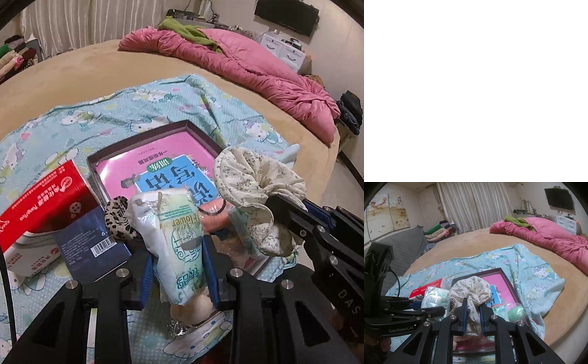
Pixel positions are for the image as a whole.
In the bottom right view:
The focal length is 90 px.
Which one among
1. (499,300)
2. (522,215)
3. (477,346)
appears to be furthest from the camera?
(522,215)

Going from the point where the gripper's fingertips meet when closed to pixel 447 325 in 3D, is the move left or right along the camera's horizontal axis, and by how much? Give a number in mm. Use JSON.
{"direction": "left", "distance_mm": 25}

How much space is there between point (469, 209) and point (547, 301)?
2878mm

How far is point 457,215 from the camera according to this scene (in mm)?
2105

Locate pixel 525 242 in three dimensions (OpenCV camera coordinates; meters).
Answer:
(0.434, -0.306, 0.605)

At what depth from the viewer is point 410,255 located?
3.233ft

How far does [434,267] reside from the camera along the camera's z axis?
0.617 m

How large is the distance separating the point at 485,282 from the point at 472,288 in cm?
2.4

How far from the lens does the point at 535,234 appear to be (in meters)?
0.524

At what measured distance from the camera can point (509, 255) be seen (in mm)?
495

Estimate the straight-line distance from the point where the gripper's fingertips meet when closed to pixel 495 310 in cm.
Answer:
6.6

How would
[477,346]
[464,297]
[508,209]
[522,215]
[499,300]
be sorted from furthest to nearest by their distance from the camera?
1. [508,209]
2. [522,215]
3. [499,300]
4. [477,346]
5. [464,297]

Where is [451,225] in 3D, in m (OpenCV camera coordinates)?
(-0.689, -1.569, 2.176)

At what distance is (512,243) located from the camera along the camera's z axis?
627 millimetres

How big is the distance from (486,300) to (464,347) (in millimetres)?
174

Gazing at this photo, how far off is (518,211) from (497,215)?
31.32 inches

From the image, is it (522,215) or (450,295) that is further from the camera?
(522,215)

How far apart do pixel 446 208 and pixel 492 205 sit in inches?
57.05

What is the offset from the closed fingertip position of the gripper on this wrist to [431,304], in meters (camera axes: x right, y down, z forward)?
(-0.081, 0.012, 0.011)

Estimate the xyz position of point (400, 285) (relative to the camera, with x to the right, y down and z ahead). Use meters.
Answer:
(-0.617, 0.064, 0.524)

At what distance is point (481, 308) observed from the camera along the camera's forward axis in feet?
0.311

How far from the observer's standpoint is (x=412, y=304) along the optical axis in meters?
0.129

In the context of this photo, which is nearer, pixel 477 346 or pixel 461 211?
pixel 477 346

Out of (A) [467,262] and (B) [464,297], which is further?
(A) [467,262]

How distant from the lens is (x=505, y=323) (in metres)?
0.067

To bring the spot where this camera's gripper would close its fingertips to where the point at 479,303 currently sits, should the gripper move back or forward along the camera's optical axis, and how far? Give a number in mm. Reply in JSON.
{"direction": "back", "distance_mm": 29}

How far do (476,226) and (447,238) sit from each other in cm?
133.0
